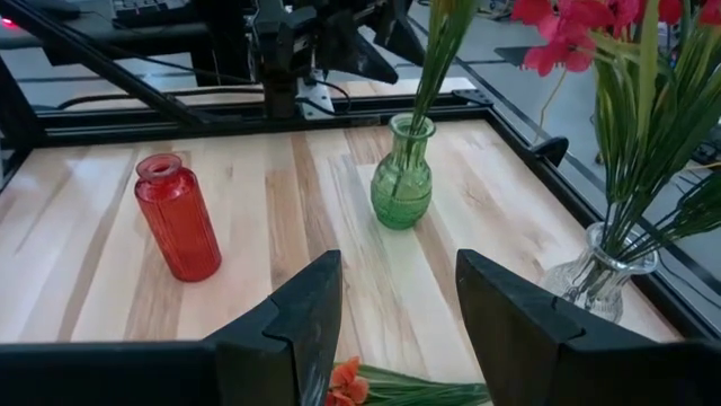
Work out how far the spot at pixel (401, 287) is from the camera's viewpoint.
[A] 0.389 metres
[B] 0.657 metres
A
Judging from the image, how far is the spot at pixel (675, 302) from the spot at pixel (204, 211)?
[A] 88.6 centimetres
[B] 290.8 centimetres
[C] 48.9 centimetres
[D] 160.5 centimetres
C
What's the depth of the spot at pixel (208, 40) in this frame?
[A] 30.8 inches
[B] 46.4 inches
A
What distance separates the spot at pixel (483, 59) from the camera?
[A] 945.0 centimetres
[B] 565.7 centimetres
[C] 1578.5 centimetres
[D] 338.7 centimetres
D
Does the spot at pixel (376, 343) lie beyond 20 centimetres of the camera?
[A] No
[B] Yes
B
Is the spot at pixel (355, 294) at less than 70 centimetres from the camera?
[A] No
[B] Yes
B
